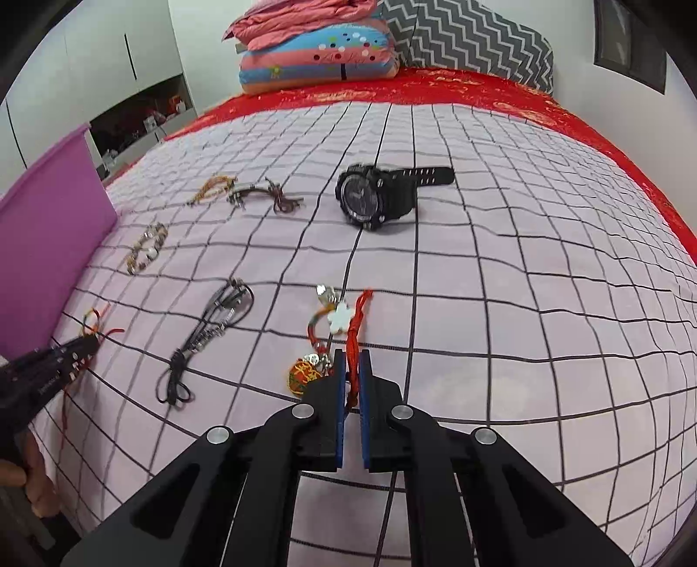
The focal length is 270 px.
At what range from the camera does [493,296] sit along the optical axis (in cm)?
16.2

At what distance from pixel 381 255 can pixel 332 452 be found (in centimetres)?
15.3

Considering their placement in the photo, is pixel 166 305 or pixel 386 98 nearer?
pixel 166 305

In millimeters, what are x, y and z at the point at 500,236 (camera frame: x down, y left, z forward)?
(-52, -128, 199)

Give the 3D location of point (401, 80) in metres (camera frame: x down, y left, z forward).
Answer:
(-0.857, -0.203, 0.790)

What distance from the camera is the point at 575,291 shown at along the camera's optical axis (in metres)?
0.158

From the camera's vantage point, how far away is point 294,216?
9.33 inches

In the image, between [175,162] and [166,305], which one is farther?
[175,162]

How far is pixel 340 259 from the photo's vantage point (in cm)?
19.8

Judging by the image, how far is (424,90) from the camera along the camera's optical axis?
65.0 cm

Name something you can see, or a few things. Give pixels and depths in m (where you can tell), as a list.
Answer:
- charm bracelet (335,322)
- rubbery black watch (374,196): 0.194 m

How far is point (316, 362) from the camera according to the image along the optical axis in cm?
14.5

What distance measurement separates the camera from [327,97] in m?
0.615

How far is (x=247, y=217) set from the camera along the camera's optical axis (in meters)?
0.245

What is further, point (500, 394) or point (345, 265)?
point (345, 265)

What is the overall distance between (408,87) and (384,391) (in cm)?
98.0

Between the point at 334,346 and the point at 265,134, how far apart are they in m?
0.455

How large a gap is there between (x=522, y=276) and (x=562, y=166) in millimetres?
314
